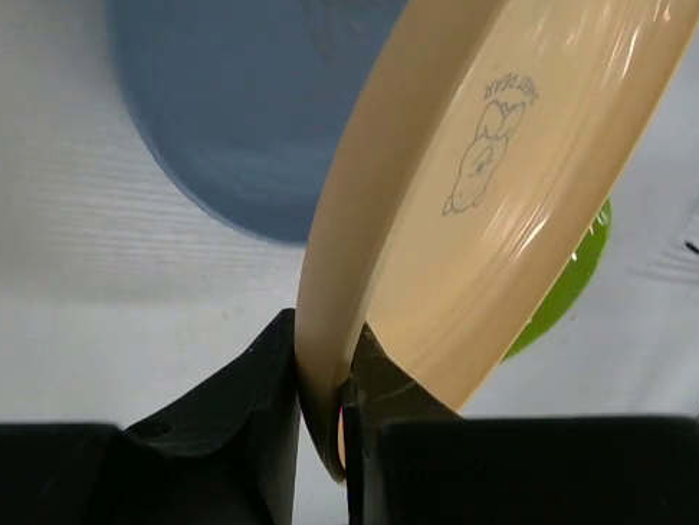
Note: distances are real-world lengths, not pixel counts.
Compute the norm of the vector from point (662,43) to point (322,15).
12.1 cm

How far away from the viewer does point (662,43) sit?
19.1 cm

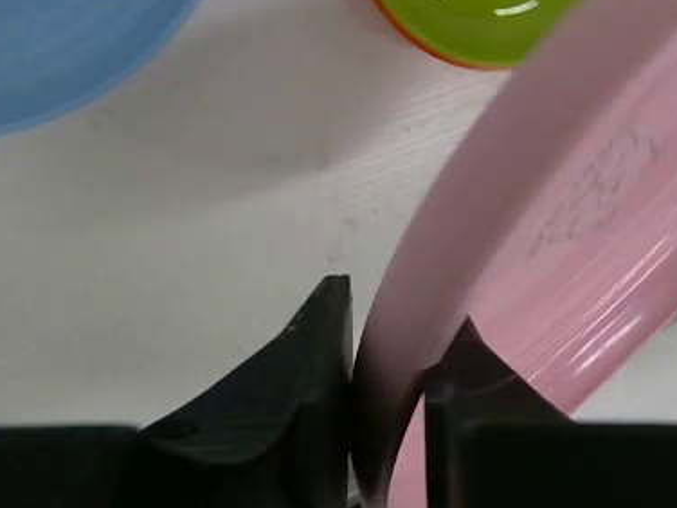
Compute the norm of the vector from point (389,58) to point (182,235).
11.9 cm

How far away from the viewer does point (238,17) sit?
28.1 cm

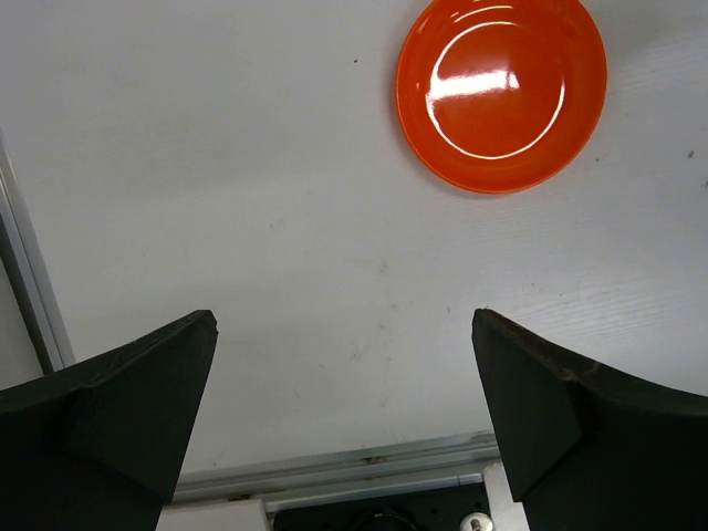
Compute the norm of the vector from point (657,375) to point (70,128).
52.2 cm

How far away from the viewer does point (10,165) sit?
34.5 cm

